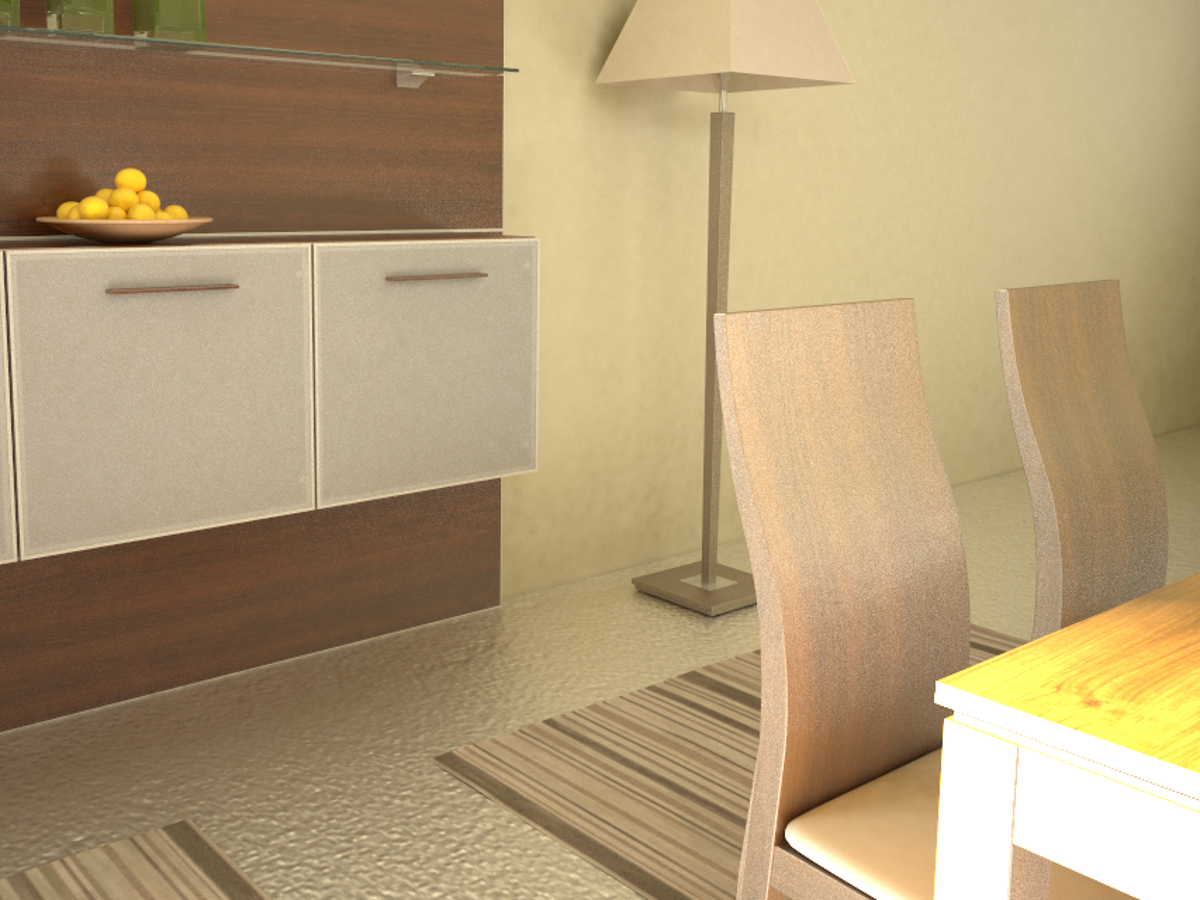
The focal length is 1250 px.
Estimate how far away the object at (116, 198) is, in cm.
247.4
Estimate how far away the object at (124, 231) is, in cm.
249.6
